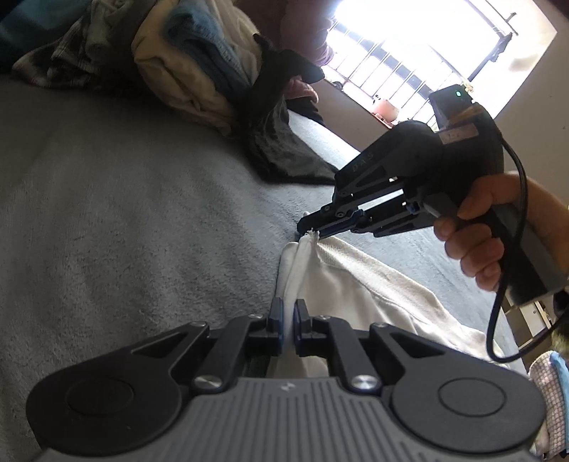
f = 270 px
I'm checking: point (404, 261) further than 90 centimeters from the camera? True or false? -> false
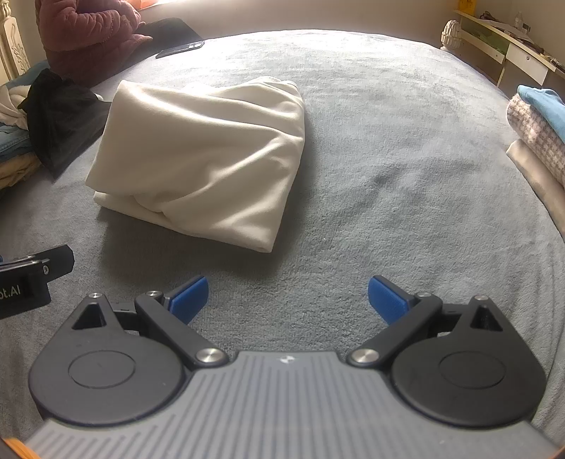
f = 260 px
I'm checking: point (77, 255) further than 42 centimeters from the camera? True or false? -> false
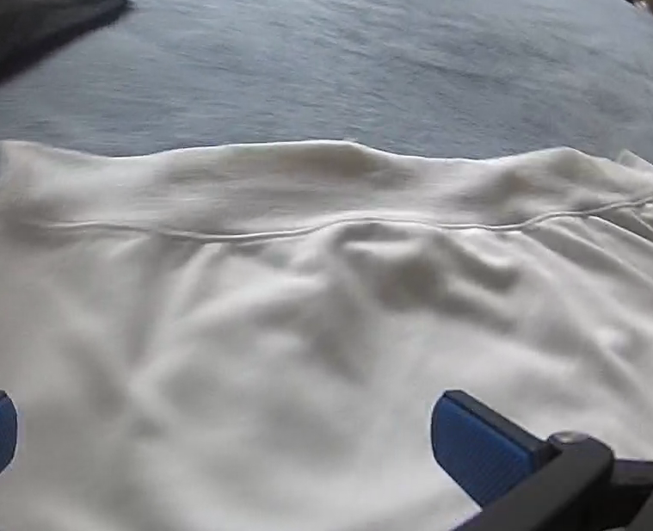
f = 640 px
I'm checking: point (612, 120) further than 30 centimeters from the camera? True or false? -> true
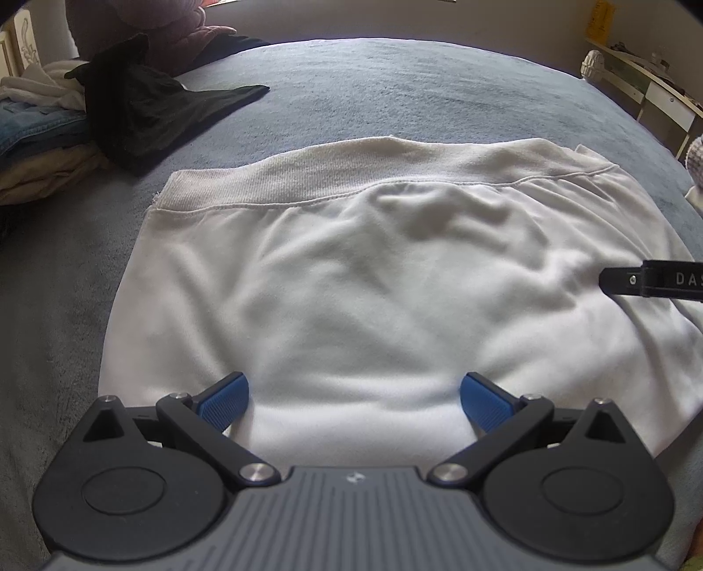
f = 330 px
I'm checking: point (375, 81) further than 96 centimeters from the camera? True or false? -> false
